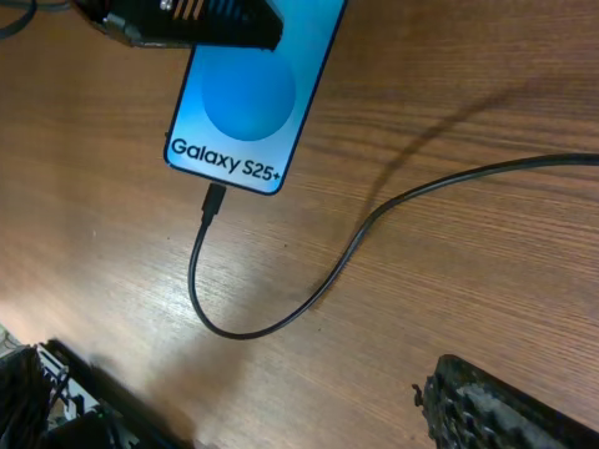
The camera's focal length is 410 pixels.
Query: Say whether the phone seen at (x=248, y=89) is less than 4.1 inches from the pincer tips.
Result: No.
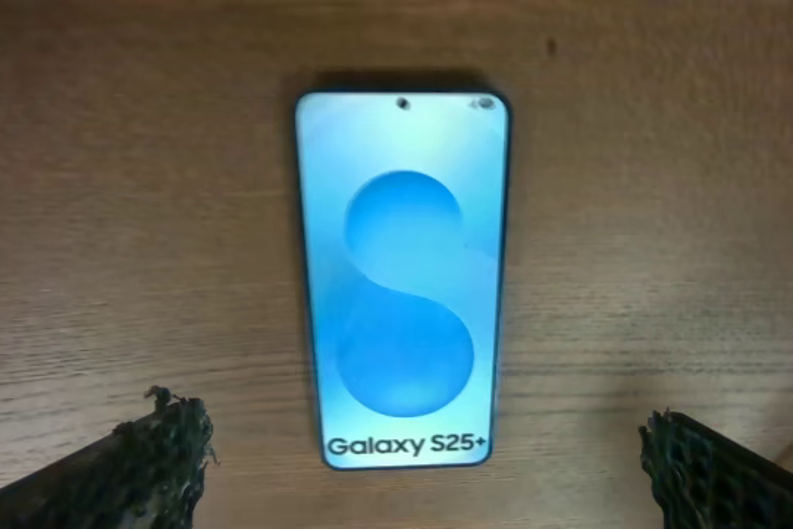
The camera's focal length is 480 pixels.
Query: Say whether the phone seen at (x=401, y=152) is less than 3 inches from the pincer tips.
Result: No.
